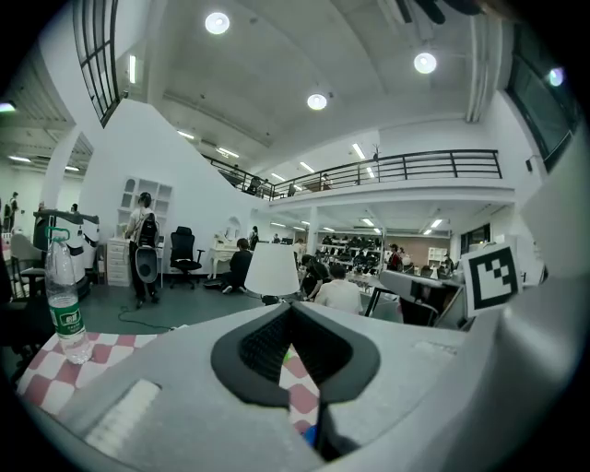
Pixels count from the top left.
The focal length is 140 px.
Operator: Of pixel (x=263, y=217) and pixel (x=277, y=121), which lies nearer to the camera? Reply in plain English.
Robot: It looks like pixel (x=277, y=121) is nearer.
Operator: Estimate how far from the lens pixel (x=287, y=148) is. Reply in plain English.
Robot: 18.9 feet or so.
Operator: What's the camera depth reading for pixel (x=178, y=174)? Reply in plain English.
Robot: That's 7.7 feet.
Operator: Not the pixel distance, the real one: how far is pixel (x=287, y=148) from pixel (x=277, y=121)? Reply in plain English.
Robot: 4.2 feet
Operator: Measure the straight-line distance from pixel (x=263, y=217) to pixel (x=178, y=174). Reply in plain English.
Robot: Roughly 15.5 feet in a straight line.
Operator: Looking at this photo, what's the depth of pixel (x=408, y=175)? Reply in plain English.
Robot: About 9.6 feet.
